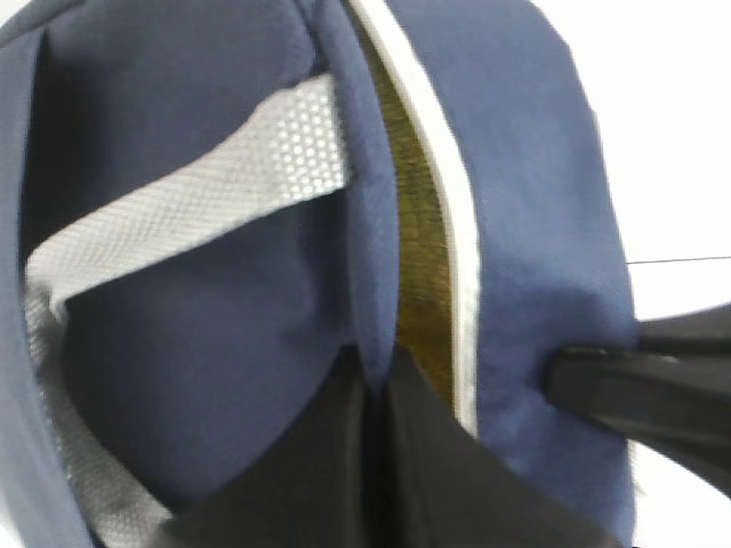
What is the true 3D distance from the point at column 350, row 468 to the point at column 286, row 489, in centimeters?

Straight line: 1cm.

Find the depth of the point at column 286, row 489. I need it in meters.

Around 0.07m.

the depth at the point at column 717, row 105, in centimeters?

Estimated at 59cm.

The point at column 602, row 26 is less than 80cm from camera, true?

Yes

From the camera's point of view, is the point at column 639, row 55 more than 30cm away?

Yes

